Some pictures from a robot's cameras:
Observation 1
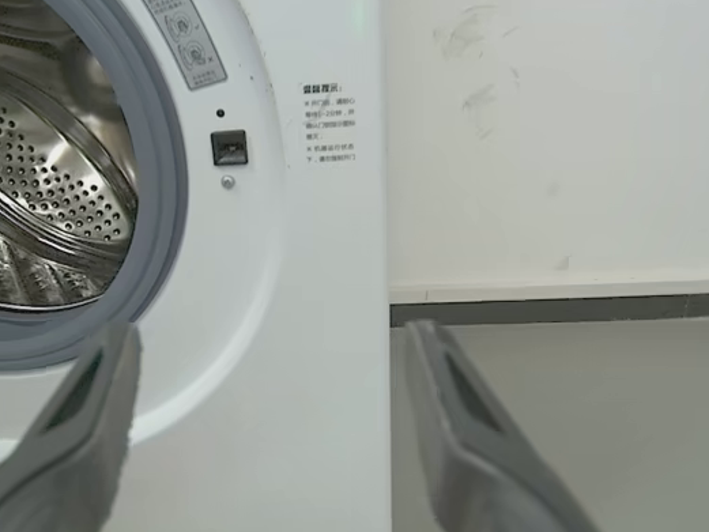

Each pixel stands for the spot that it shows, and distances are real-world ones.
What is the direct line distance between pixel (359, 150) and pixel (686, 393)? 0.757 metres
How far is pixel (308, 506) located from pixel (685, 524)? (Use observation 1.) 0.463 metres
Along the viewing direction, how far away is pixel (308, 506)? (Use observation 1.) 0.544 metres
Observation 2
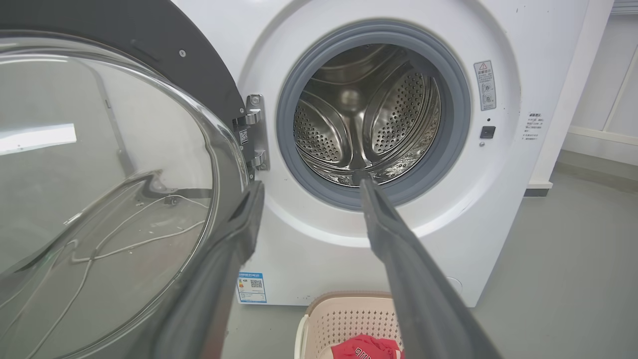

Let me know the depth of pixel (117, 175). 0.243 metres
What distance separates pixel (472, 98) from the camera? 0.413 metres
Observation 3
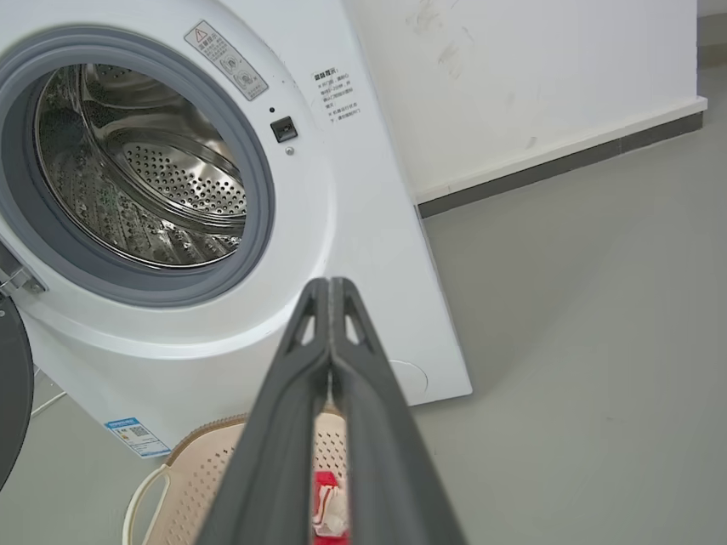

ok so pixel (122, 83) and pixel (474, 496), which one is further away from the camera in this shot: pixel (122, 83)
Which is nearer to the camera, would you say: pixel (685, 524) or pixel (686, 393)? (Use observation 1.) pixel (685, 524)
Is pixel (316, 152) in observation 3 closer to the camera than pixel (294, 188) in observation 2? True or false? true
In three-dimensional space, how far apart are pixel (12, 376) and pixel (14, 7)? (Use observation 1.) 0.466 metres
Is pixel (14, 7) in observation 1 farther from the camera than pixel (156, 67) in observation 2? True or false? true
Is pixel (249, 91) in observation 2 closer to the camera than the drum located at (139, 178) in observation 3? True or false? true
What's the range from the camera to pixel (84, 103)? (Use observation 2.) 0.209 metres
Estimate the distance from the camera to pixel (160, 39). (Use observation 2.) 0.255 metres
